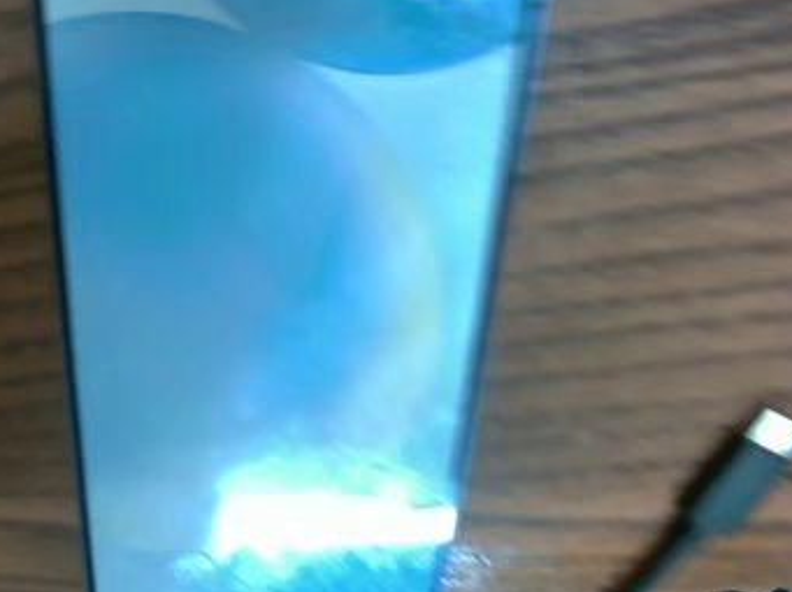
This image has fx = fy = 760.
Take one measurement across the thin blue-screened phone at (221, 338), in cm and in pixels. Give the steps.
Actual size ≈ 7.4 cm
Edge pixels: (68, 338), (481, 338)
Size in the image = 481 − 68 = 413 px
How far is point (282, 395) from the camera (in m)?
0.14
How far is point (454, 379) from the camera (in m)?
0.14
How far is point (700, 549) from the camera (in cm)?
16.5
